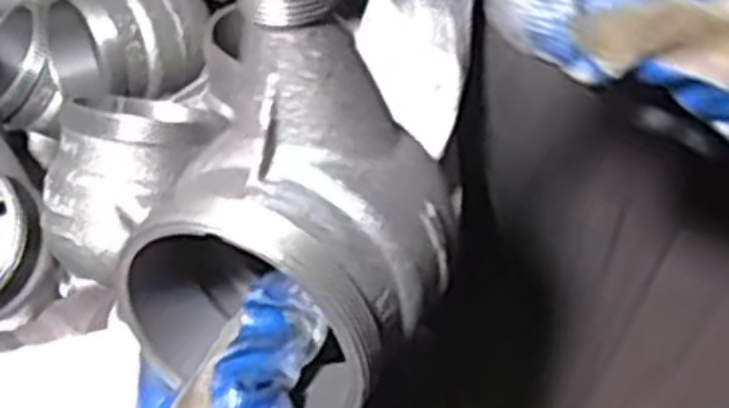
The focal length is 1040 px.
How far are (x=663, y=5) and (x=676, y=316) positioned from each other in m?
0.24

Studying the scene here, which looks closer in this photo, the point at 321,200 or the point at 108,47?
the point at 321,200

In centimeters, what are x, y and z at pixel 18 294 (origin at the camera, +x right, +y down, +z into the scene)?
(-17.4, 4.6, 51.7)

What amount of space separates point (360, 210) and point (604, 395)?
225 millimetres

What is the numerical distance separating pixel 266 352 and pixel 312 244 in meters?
0.05

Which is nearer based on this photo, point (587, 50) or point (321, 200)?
point (587, 50)

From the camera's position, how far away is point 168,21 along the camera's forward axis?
1.870ft

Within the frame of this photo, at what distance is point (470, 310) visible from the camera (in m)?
0.68

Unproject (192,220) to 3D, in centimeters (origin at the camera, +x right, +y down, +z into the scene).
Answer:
(-4.3, 0.4, 26.1)

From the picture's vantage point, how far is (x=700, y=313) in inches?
17.55

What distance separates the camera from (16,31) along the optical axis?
0.65m

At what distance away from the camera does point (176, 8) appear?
22.60 inches

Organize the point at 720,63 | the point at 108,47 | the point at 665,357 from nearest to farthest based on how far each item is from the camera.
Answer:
the point at 720,63
the point at 665,357
the point at 108,47

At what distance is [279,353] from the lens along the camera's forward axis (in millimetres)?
297

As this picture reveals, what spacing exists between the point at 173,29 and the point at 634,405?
0.31m

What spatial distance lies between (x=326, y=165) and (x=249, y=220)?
2.9 centimetres

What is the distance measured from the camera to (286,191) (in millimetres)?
269

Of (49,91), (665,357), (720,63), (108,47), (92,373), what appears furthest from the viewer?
(49,91)

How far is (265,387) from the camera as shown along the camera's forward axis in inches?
11.34

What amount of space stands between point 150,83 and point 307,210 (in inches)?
12.78

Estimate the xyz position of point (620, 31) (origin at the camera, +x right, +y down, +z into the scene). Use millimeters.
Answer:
(59, -40, 243)

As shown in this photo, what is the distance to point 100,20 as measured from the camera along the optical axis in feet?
1.81
